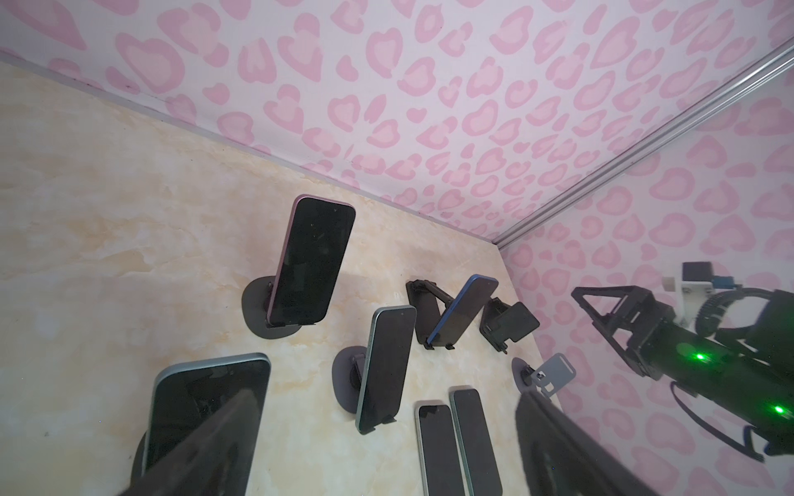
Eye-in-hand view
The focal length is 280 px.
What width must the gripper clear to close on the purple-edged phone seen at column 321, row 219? That'd be about 6.8 cm.
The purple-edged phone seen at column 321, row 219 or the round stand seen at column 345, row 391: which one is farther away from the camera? The round stand is the farther one.
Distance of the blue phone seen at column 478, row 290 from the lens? Close to 44.5 cm.
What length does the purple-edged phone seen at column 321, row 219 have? 14.4 cm, roughly.
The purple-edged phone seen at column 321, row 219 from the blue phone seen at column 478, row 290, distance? roughly 28.0 cm
